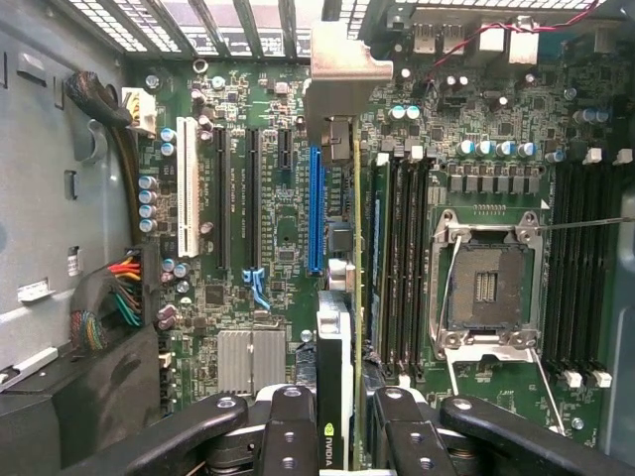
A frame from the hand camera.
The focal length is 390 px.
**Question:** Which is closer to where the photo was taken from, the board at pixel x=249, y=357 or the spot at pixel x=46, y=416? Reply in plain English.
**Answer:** Measured from the camera, the closer of the board at pixel x=249, y=357 and the spot at pixel x=46, y=416 is the spot at pixel x=46, y=416.

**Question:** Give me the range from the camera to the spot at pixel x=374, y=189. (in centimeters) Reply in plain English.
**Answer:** From where the picture was taken, the spot at pixel x=374, y=189 is about 25.1 centimeters away.

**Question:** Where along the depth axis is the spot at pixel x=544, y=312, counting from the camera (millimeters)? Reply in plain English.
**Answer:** The spot at pixel x=544, y=312 lies at roughly 268 millimeters from the camera.

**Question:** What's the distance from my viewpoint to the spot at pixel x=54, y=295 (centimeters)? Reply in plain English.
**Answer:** The camera sees the spot at pixel x=54, y=295 at a depth of 18.1 centimeters.

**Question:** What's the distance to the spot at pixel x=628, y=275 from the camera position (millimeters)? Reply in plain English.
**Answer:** The estimated depth of the spot at pixel x=628, y=275 from the camera is 258 millimeters.

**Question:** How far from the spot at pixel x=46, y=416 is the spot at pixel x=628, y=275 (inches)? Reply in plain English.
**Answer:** Between the spot at pixel x=628, y=275 and the spot at pixel x=46, y=416, the distance is 13.1 inches.

